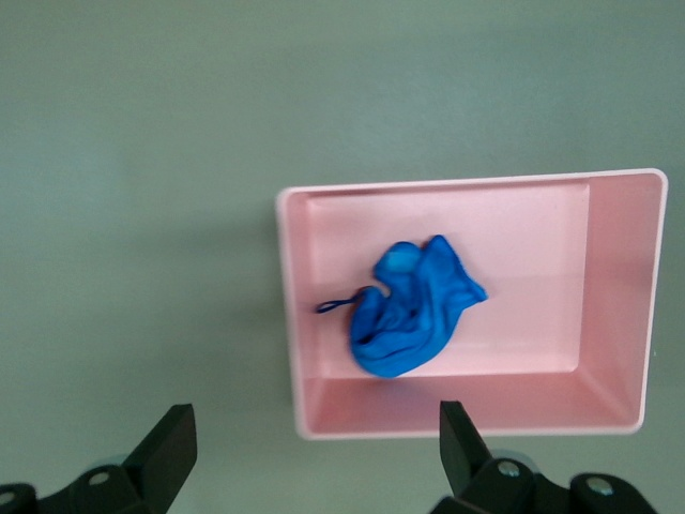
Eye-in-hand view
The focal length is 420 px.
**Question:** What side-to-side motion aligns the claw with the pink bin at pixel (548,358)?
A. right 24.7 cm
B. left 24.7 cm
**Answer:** A

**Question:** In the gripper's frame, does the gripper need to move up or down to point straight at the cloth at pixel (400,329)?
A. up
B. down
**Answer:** B

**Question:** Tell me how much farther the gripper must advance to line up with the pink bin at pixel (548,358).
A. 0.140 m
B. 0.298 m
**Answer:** B

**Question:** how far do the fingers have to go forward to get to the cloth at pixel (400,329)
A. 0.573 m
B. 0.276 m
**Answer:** B

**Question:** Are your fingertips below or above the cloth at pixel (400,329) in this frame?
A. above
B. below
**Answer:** B

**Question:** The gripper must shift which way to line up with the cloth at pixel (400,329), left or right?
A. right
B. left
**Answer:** A

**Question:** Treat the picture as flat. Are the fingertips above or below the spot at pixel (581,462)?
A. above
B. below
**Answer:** A

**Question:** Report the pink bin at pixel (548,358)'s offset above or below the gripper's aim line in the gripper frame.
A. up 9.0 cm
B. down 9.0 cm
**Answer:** B

